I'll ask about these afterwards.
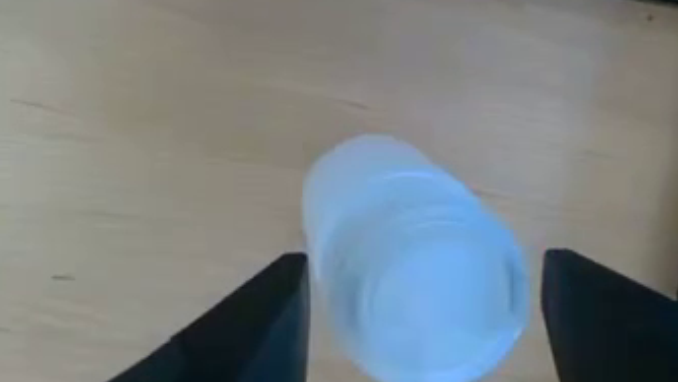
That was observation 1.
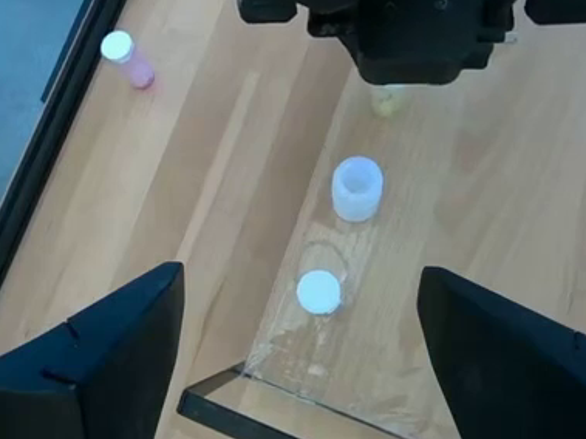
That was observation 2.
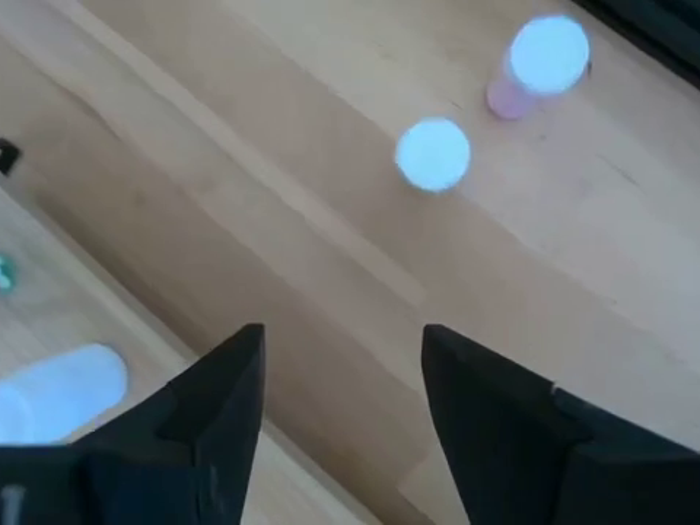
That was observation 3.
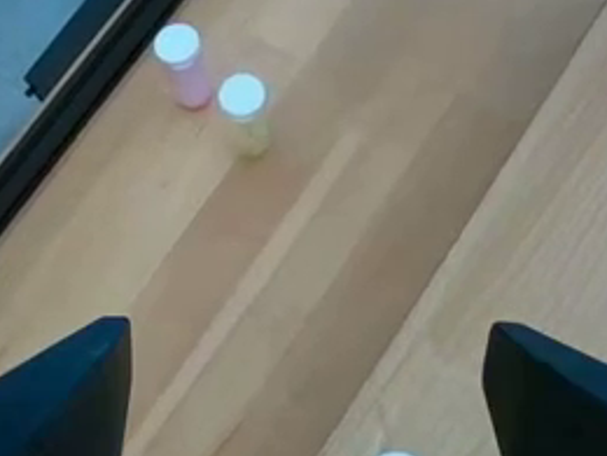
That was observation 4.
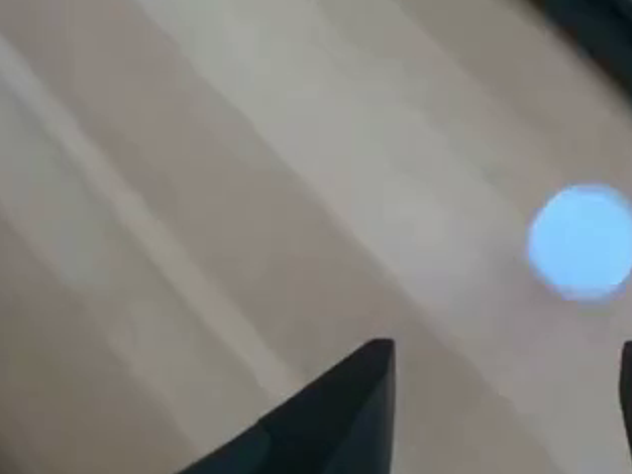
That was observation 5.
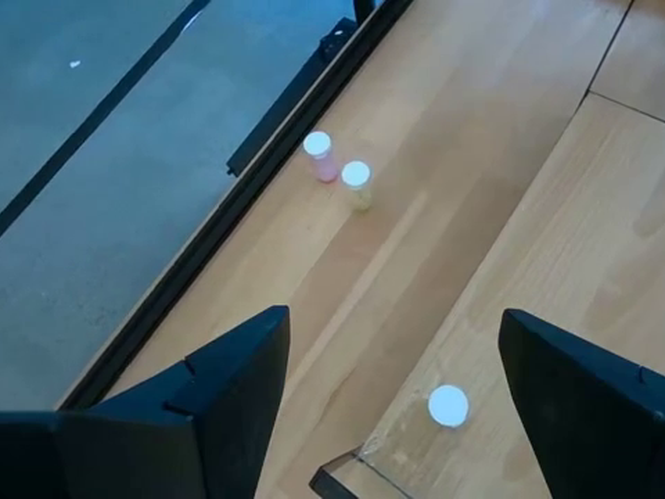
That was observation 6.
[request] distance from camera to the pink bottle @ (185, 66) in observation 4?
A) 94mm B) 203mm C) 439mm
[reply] C
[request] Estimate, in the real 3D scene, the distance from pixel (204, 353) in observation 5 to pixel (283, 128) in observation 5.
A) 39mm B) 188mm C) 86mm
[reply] C
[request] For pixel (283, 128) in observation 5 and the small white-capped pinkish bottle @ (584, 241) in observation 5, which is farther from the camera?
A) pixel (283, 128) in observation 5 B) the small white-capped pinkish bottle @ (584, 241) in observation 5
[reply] A
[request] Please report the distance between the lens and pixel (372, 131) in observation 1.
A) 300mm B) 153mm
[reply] B
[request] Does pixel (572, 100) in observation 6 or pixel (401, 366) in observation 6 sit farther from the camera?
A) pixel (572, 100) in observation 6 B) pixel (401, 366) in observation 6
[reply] A
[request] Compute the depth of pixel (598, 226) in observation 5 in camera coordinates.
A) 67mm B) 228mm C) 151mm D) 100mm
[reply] C
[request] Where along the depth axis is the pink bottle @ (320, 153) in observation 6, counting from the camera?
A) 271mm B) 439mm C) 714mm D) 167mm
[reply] B
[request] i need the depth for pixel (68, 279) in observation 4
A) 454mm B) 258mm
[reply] A
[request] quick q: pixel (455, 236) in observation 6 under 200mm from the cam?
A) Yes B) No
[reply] B
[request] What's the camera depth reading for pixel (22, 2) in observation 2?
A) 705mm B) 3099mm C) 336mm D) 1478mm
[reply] D
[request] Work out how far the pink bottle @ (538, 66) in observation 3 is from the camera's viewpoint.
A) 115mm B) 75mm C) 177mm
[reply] C
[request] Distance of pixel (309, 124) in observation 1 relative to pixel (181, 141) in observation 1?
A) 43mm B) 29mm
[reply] B
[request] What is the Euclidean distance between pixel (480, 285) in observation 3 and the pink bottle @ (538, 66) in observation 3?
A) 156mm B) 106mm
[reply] B
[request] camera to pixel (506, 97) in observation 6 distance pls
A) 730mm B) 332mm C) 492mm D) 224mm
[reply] C
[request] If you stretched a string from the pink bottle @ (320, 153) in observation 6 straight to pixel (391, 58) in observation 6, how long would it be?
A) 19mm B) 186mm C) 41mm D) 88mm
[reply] B
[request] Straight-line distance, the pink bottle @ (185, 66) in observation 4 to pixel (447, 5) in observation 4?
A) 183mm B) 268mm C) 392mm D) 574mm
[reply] A
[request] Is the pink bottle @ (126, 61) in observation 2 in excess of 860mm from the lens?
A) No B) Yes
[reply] A
